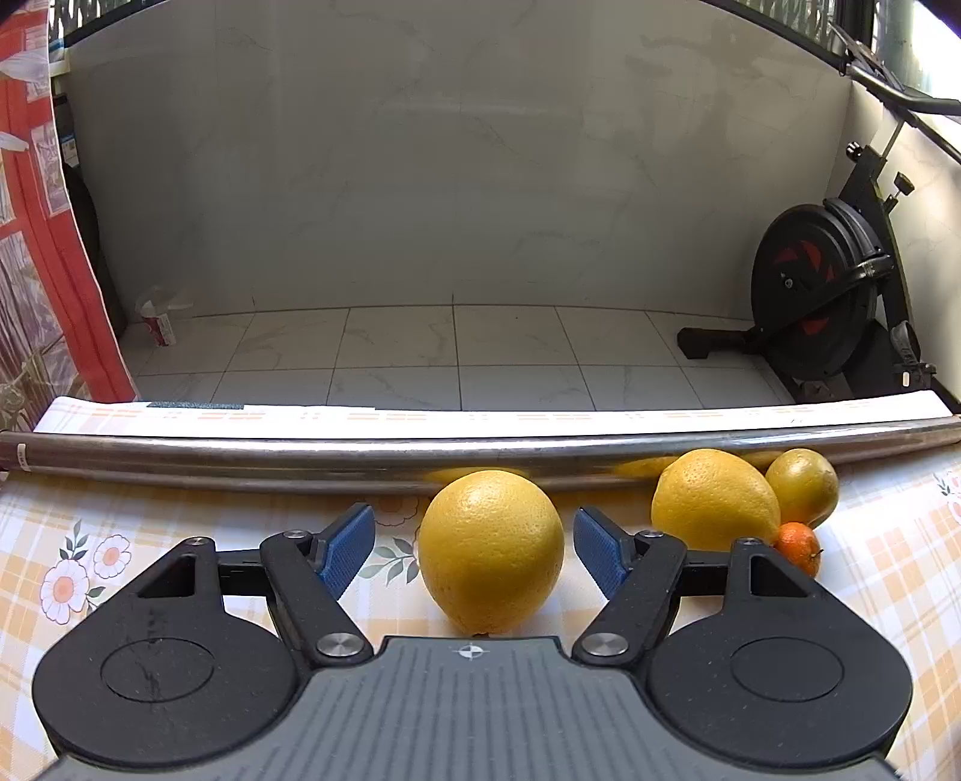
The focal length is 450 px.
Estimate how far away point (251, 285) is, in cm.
114.6
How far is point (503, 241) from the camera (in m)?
1.136
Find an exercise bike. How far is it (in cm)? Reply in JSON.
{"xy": [823, 301], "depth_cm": 82.1}
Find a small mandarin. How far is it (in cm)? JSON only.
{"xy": [799, 547], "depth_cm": 16.2}
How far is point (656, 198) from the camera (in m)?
1.052
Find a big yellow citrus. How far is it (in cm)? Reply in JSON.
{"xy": [491, 550], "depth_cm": 14.4}
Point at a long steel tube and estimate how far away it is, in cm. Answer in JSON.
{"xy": [360, 460], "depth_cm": 20.2}
